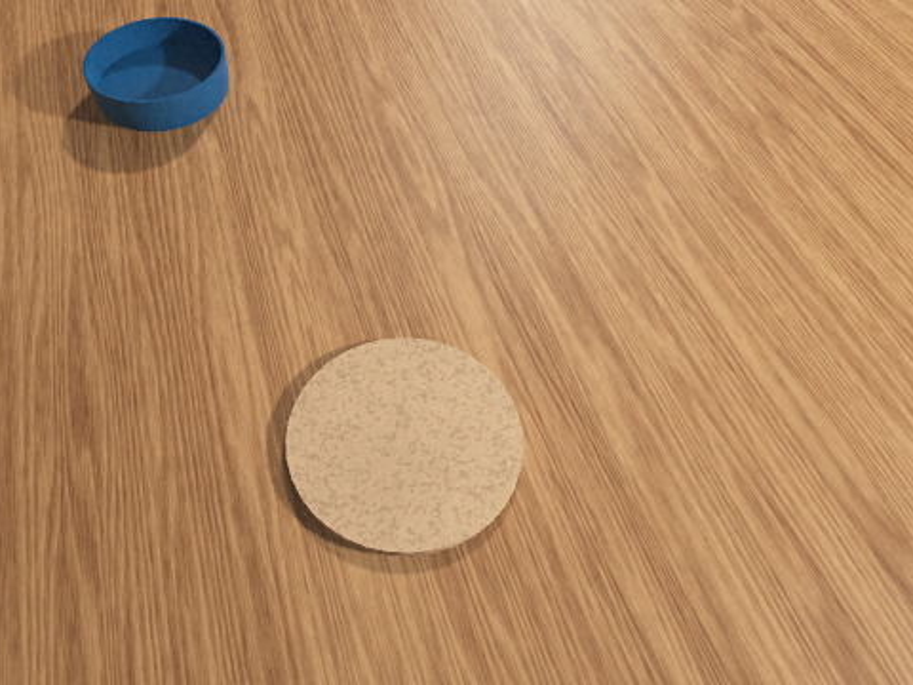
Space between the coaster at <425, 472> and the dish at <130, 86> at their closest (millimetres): 181
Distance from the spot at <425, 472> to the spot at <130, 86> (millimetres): 292
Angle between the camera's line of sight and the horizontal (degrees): 56
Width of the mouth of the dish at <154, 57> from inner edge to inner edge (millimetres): 76
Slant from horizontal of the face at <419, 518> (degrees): 0
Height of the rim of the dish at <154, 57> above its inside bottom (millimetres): 16
